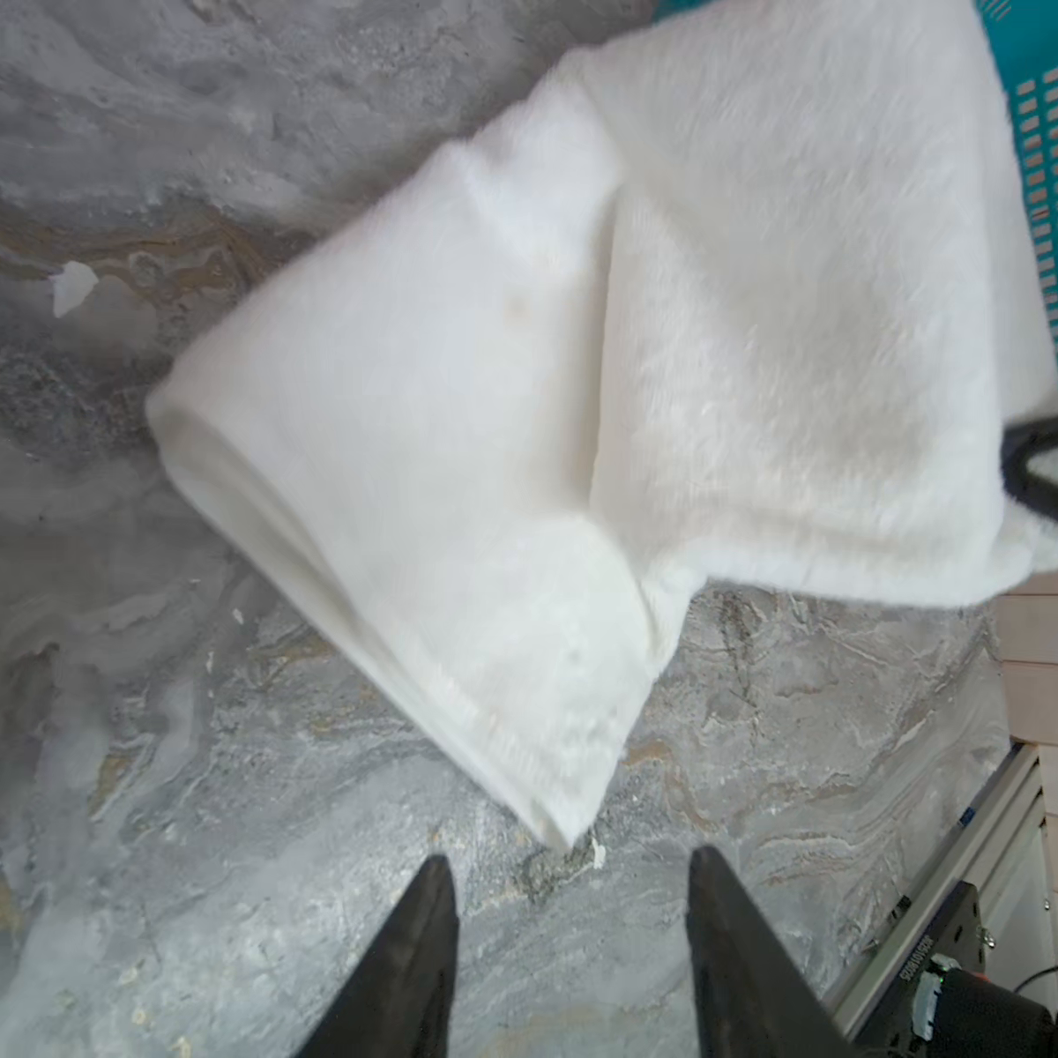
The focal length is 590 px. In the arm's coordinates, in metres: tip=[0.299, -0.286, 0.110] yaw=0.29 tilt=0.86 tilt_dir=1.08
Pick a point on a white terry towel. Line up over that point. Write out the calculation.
White terry towel: pixel (673, 346)
Spot straight below the gripper: (349, 767)
Gap right in the image ≈ 0.073 m
Gap up in the image ≈ 0.115 m
Image right, in the arm's axes = (cos(yaw), sin(yaw)) = (cos(0.29), sin(0.29)) = (0.958, 0.286)
Image up, in the arm's axes = (-sin(yaw), cos(yaw)) = (-0.286, 0.958)
Move = gap right × image right + gap up × image up = 0.073 × (0.958, 0.286) + 0.115 × (-0.286, 0.958) = (0.037, 0.131) m
Target = tip + move = (0.299, -0.286) + (0.037, 0.131) = (0.336, -0.155) m
Distance to move = √(0.037² + 0.131²) = 0.136 m
Lined up before the move (within 0.02 m)? 0.136 ≥ 0.02, so no
